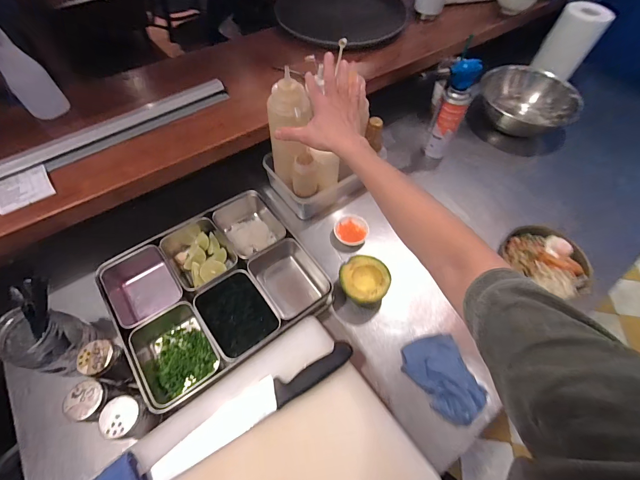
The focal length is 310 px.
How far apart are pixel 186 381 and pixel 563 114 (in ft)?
3.594

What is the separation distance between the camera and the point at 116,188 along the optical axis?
20.19 inches

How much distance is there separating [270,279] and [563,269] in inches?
21.07

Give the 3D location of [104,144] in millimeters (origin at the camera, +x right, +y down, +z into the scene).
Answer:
(-397, -176, 563)

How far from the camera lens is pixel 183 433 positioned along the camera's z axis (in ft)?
1.424

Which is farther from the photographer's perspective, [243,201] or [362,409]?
[243,201]

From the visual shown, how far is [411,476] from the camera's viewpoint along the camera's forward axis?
1.312 ft

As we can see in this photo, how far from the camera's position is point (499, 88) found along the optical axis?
2.851ft

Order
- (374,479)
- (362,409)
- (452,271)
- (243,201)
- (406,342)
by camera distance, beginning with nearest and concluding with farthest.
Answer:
(452,271) → (374,479) → (362,409) → (406,342) → (243,201)

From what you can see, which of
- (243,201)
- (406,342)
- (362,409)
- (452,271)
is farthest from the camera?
(243,201)

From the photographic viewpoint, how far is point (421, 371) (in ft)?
1.669

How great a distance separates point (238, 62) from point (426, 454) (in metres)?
0.808

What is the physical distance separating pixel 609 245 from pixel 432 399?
821 mm

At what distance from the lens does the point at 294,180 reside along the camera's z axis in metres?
0.600

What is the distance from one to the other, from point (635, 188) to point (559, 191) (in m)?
0.215

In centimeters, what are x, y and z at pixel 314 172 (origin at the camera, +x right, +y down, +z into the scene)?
(-1.0, -13.1, 59.5)

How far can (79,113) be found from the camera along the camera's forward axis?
62.0 cm

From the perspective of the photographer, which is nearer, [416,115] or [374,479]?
[374,479]

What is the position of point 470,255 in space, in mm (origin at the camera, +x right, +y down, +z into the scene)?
(152, 15, 309)

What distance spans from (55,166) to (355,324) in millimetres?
592

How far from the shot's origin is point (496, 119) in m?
0.848

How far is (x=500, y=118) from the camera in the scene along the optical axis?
0.835m

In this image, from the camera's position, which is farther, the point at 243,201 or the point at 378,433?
the point at 243,201
